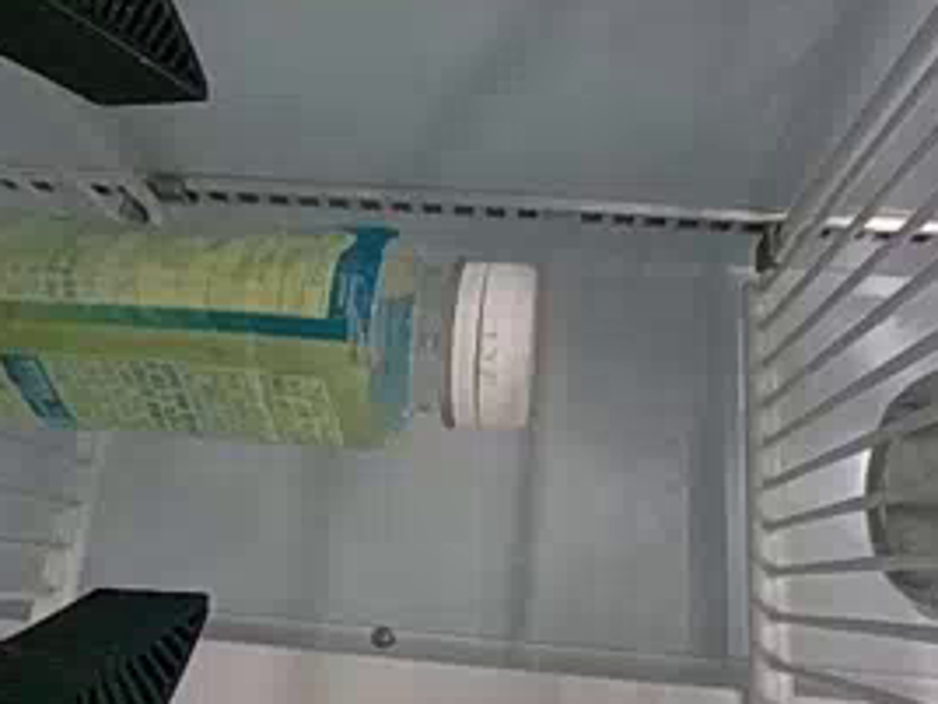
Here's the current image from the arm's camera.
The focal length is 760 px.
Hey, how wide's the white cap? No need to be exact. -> approximately 18mm
